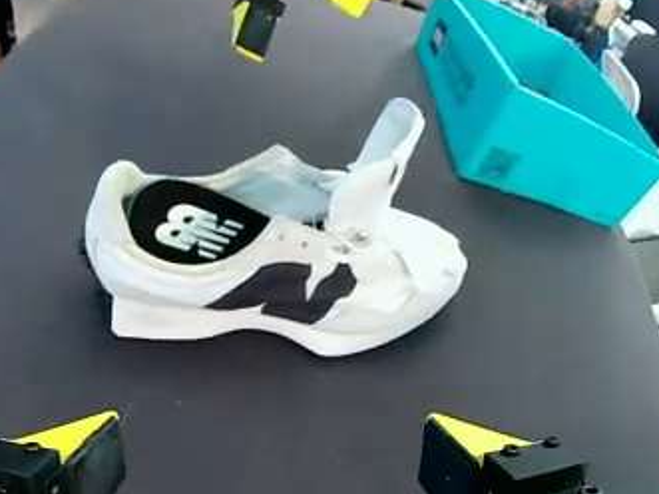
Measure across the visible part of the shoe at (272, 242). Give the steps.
Actual size ~ 13.2 cm
Endpoints: (253, 158), (295, 342)
Size in the image = sqrt((295 - 253)**2 + (342 - 158)**2) = 189 px
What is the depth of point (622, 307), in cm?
39.5
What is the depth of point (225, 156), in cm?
41.0
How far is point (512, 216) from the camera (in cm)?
43.9
